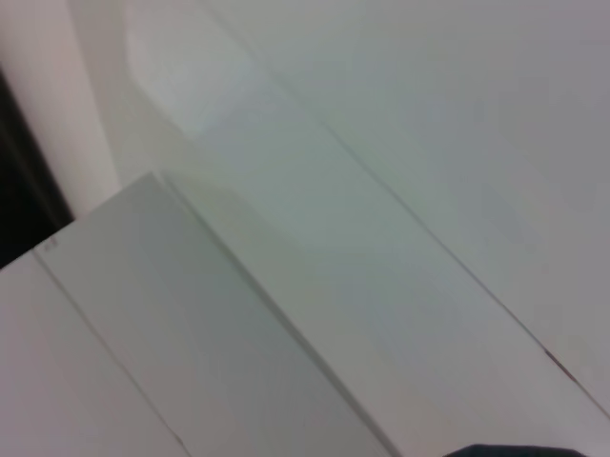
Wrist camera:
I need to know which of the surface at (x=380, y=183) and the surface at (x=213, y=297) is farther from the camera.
The surface at (x=213, y=297).
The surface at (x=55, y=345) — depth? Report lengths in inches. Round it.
About 47 inches.
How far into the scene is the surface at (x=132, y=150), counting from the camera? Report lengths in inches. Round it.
About 53 inches.
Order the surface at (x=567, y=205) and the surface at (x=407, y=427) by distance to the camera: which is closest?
The surface at (x=567, y=205).
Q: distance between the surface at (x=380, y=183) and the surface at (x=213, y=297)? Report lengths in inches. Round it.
About 27 inches.
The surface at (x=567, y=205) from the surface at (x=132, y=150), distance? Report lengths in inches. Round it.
About 43 inches.
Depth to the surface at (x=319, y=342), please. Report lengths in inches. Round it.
About 46 inches.
